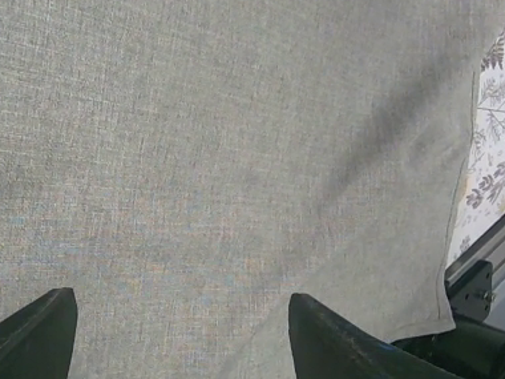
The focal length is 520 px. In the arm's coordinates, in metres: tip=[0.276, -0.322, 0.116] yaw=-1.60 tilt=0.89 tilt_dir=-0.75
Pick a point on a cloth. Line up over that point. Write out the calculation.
Cloth: pixel (190, 121)
Where the gripper would land: (40, 239)
Offset right in the image ≈ 0.078 m
Offset up in the image ≈ 0.047 m
Image right, in the arm's axes = (cos(yaw), sin(yaw)) = (cos(-1.60), sin(-1.60)) = (-0.029, -1.000)
Image up, in the arm's axes = (-sin(yaw), cos(yaw)) = (1.000, -0.029)
Move = offset right × image right + offset up × image up = 0.078 × (-0.029, -1.000) + 0.047 × (1.000, -0.029) = (0.045, -0.079) m
New position = tip + move = (0.276, -0.322) + (0.045, -0.079) = (0.321, -0.401) m
Distance to move = √(0.045² + (-0.079)²) = 0.091 m
Lined up to begin with (within 0.02 m)? 0.091 ≥ 0.02, so no
